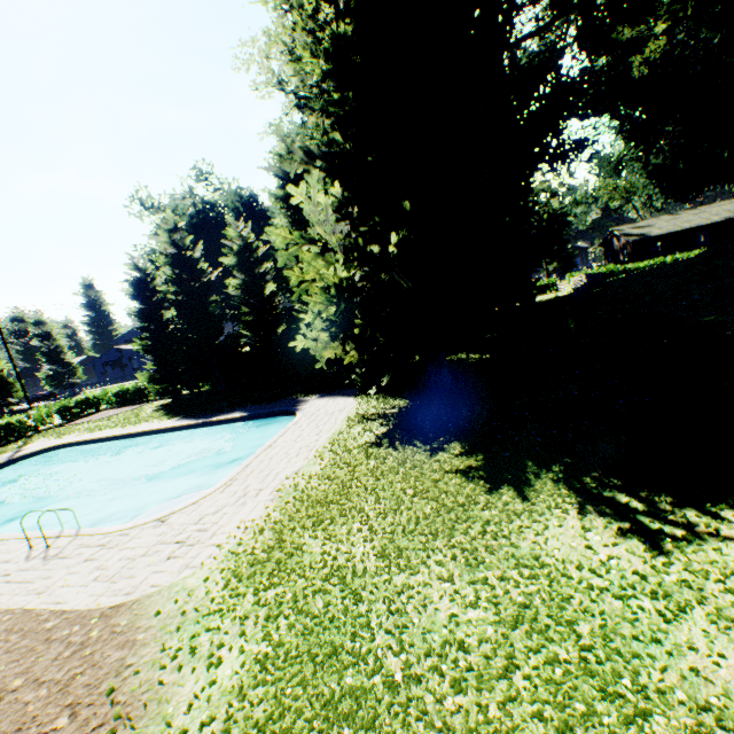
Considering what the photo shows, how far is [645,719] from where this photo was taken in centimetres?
357

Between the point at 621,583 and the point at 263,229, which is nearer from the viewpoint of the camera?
the point at 621,583

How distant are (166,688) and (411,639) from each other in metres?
3.44

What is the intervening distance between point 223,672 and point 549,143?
4189cm

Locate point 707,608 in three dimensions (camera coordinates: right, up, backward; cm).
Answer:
(416, -295, -449)

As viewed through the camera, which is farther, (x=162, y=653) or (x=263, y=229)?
(x=263, y=229)

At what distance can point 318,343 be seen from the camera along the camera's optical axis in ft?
48.3

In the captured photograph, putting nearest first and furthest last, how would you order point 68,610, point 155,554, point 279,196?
point 68,610 < point 155,554 < point 279,196

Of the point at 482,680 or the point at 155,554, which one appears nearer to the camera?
the point at 482,680

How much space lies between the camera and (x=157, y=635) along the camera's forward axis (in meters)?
6.03

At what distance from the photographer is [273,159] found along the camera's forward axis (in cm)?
2450

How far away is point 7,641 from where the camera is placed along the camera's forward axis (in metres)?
6.70

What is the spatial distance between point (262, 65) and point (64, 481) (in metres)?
26.7

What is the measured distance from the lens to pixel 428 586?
5703mm

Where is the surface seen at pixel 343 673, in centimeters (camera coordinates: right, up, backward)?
(-30, -389, -466)

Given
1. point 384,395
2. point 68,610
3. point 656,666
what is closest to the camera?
point 656,666

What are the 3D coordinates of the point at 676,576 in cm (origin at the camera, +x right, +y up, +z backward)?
(421, -285, -500)

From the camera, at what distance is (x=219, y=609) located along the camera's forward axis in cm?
623

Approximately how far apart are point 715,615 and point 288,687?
5.25 m

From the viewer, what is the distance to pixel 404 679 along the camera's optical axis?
4.46 metres

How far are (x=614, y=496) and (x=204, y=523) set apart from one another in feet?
30.2

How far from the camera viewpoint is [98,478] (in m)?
23.6

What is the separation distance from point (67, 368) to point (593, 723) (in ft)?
282
